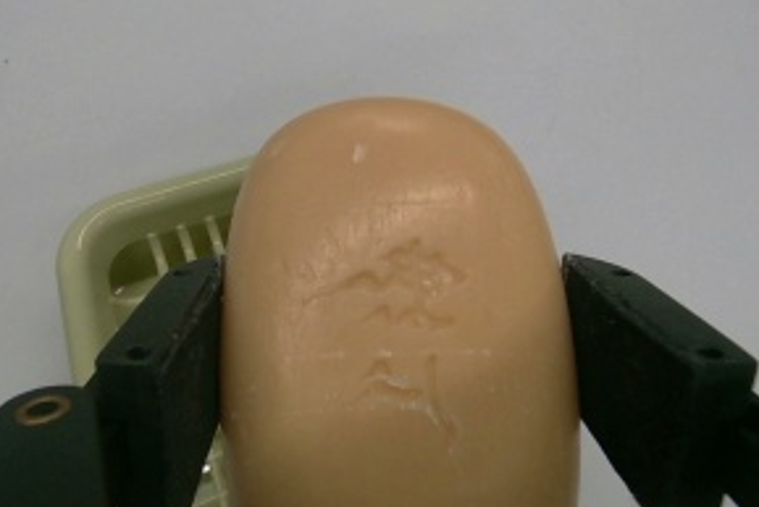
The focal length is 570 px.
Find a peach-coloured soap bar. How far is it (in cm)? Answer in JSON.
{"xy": [400, 397], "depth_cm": 7.6}
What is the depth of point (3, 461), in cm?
5.7
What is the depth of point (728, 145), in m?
0.21
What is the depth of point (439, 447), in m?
0.07
